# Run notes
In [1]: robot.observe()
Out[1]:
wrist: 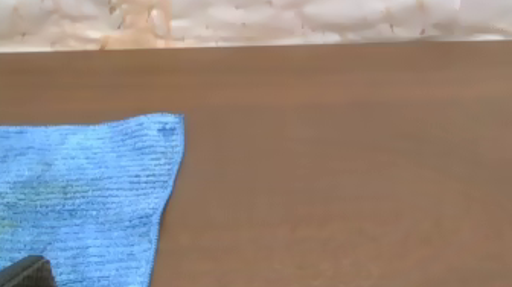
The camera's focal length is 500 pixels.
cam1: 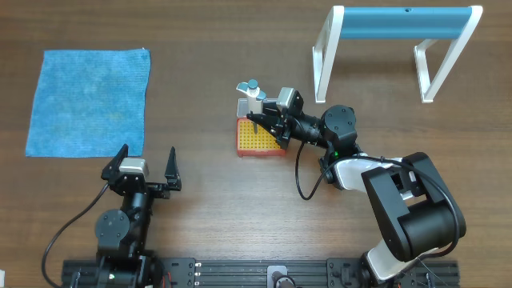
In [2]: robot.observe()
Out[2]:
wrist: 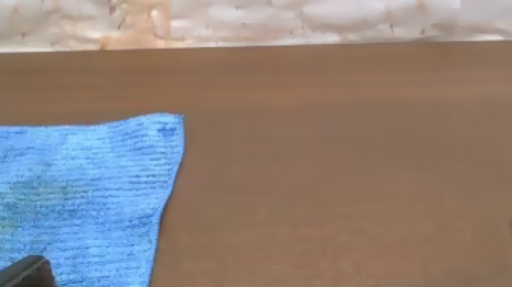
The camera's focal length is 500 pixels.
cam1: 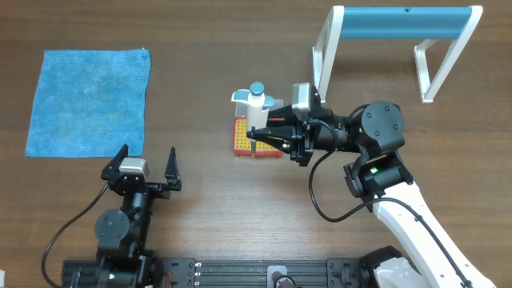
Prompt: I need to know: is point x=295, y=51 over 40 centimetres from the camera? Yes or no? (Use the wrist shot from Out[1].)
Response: Yes

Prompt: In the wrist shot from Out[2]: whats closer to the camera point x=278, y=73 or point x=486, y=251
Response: Point x=486, y=251

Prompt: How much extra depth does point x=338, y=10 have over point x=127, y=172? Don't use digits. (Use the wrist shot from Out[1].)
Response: Nineteen centimetres

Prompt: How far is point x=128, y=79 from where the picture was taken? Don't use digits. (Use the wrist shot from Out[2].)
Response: Fifty-five centimetres

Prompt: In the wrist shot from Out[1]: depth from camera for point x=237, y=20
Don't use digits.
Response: Sixty-one centimetres

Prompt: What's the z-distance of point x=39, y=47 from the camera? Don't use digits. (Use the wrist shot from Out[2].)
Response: Sixty-two centimetres

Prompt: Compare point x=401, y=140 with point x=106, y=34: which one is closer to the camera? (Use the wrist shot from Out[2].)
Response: Point x=401, y=140

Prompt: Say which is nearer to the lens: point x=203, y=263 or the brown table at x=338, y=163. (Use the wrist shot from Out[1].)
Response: Point x=203, y=263

